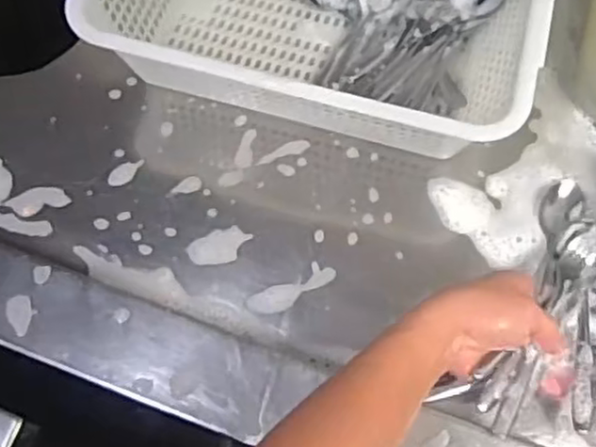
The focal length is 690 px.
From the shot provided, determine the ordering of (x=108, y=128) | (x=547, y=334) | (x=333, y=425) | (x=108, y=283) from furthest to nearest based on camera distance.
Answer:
(x=108, y=128), (x=108, y=283), (x=547, y=334), (x=333, y=425)

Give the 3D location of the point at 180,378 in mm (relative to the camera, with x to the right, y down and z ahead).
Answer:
(-93, 123, 552)

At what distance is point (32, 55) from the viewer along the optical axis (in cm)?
78.2

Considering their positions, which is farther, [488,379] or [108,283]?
[108,283]

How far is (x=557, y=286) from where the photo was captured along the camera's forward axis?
0.566 meters

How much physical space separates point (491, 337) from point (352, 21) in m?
0.357

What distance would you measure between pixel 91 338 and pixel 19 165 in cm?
19.9

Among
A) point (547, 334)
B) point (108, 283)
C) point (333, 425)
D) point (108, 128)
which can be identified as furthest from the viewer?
point (108, 128)

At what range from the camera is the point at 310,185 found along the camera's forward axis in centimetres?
62.9

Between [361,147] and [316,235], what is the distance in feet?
0.326

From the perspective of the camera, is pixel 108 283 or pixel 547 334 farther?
pixel 108 283

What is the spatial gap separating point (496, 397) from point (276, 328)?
18.1cm

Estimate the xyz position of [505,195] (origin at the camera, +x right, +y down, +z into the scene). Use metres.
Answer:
(0.188, -0.026, 0.620)

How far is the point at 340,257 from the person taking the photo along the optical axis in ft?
1.977

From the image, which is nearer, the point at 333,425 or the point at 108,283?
the point at 333,425

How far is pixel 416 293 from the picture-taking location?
60.0cm

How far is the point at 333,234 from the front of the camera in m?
0.608

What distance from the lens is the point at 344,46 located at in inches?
26.97

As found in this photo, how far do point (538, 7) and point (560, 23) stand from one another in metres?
0.150

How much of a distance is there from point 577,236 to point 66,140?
1.536 feet

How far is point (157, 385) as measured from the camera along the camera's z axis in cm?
54.9

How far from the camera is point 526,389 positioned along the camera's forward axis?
0.524 metres

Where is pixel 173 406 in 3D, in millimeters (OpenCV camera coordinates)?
(-97, 142, 544)
